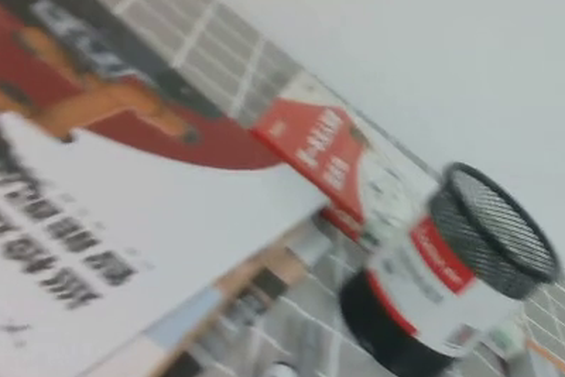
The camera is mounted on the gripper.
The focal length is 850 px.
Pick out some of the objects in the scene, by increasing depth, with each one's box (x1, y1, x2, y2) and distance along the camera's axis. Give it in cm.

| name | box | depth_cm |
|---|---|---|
| black mesh pen holder | [428, 162, 561, 299] | 45.1 |
| red and white box | [250, 71, 438, 249] | 62.8 |

